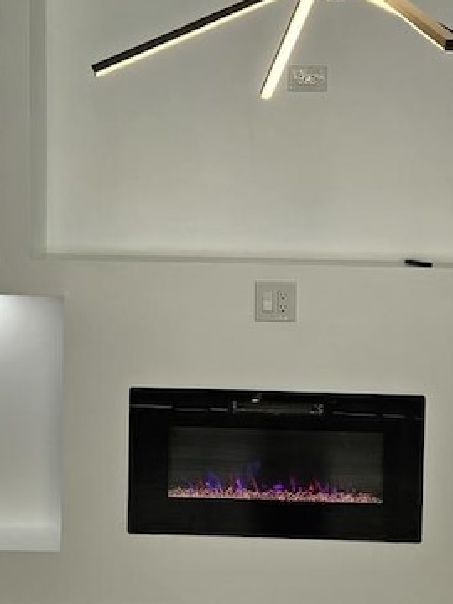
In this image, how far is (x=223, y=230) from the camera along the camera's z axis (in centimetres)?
357

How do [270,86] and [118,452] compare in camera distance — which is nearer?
[270,86]

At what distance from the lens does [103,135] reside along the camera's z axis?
355cm

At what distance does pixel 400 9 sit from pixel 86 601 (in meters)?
2.56

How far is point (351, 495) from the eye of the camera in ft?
11.3

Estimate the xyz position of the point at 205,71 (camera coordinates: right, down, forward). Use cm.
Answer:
(-7, -81, 350)

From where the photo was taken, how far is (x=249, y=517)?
11.3ft

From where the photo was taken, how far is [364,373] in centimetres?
337

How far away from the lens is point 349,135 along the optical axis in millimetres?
3498

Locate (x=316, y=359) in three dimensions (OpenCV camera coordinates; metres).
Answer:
(0.30, 0.19, 3.37)

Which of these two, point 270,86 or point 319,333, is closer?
point 270,86

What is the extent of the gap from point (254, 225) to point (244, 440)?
753 mm

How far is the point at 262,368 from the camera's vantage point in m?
3.39

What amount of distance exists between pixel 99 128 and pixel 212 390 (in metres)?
1.01

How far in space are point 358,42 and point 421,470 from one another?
1483 mm

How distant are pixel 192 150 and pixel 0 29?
2.51 feet

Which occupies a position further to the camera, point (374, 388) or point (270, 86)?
point (374, 388)

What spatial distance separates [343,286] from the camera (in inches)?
131

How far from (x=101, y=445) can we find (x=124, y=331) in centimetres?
40

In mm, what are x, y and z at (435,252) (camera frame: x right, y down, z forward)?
(743, -177, 3534)

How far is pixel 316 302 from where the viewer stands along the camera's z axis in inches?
132
